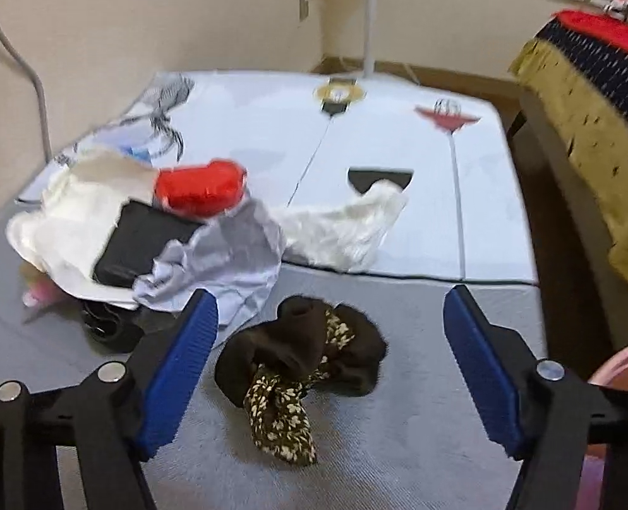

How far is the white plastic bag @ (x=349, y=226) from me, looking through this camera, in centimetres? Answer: 24.9 cm
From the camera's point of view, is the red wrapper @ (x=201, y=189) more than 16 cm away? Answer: yes
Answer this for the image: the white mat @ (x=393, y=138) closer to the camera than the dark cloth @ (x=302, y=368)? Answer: no
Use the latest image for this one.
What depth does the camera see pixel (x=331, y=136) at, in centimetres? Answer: 38.0 cm
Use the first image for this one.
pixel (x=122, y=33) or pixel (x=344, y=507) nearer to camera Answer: pixel (x=344, y=507)
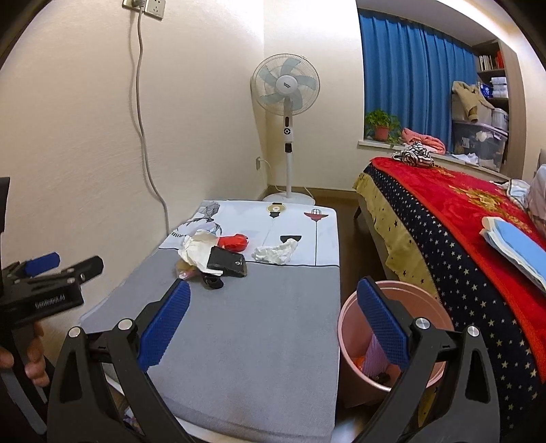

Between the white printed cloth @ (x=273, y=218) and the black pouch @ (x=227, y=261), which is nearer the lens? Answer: the black pouch
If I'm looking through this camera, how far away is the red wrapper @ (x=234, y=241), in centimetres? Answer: 50.3 cm
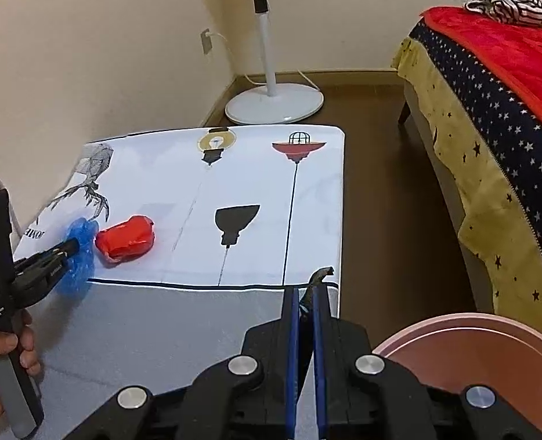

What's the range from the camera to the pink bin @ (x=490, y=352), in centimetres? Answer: 29.0 cm
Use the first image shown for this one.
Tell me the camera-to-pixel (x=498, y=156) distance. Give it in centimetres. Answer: 34.1 cm
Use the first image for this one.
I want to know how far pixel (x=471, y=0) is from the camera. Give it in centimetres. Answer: 110.0 cm
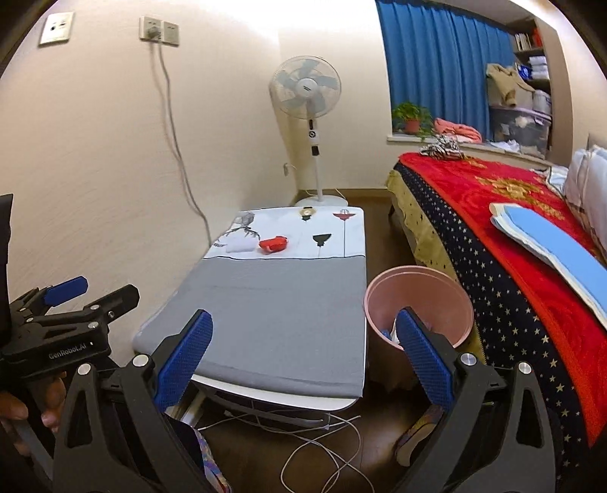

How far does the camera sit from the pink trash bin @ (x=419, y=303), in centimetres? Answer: 54.8 cm
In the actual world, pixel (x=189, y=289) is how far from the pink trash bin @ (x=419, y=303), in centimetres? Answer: 60.1 cm
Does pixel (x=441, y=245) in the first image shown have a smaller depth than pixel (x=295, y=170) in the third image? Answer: yes
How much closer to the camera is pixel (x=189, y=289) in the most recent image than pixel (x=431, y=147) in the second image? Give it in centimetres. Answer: 79.2 cm
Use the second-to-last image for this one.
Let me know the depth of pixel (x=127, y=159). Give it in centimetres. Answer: 57.7 cm
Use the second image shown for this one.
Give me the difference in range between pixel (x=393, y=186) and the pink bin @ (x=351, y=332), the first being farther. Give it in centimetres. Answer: 29.2 cm
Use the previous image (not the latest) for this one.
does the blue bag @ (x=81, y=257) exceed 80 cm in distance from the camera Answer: no
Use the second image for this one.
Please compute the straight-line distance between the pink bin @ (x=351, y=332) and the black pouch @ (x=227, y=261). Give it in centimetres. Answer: 32.4 cm
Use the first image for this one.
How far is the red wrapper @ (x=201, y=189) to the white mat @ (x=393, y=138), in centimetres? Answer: 20.0 cm
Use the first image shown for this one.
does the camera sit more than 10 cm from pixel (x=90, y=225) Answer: yes
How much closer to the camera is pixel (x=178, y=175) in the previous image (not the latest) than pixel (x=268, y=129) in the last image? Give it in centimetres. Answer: 70.1 cm
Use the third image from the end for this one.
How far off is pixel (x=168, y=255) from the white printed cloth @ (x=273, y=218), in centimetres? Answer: 33.1 cm
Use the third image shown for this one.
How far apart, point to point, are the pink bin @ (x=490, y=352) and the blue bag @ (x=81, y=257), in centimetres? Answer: 45.8 cm
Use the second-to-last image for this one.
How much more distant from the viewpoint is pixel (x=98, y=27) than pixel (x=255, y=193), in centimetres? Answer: 15.6 cm
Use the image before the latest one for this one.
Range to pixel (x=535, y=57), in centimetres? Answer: 43.0 cm
